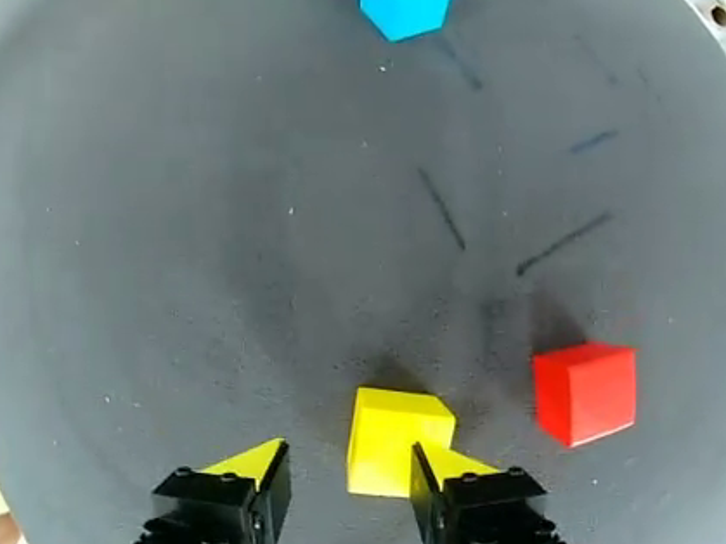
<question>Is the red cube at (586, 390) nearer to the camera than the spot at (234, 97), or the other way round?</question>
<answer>The red cube at (586, 390).</answer>
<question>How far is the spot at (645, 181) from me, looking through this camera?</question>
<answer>Around 136 millimeters.</answer>
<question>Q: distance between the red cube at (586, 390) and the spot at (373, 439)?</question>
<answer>Around 71 millimeters.</answer>
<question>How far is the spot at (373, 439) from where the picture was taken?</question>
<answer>Around 97 millimeters.</answer>
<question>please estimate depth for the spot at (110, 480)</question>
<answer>Around 128 millimeters.</answer>
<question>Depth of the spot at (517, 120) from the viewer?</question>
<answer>Around 140 millimeters.</answer>
